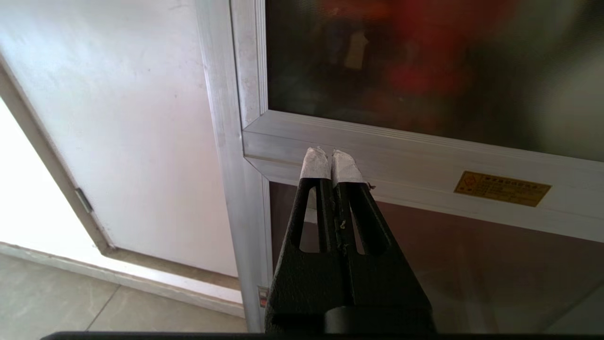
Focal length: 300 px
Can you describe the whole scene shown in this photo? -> A black gripper with white-wrapped fingertips points toward a metal-framed door or panel with dark, glossy sections and a small yellowish label on its frame. To the left is a plain white door or panel, with a pale tiled floor below it. Blurry red shapes show in the upper dark section.
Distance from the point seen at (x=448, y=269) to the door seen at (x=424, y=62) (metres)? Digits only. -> 0.303
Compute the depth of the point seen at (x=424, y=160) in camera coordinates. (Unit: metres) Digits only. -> 0.331
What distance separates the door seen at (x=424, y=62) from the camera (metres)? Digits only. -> 0.273
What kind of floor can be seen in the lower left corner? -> Pale grey tiled floor
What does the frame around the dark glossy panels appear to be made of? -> The frame appears to be made of silvery metal, possibly aluminium.
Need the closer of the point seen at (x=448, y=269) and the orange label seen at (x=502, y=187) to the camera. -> orange label
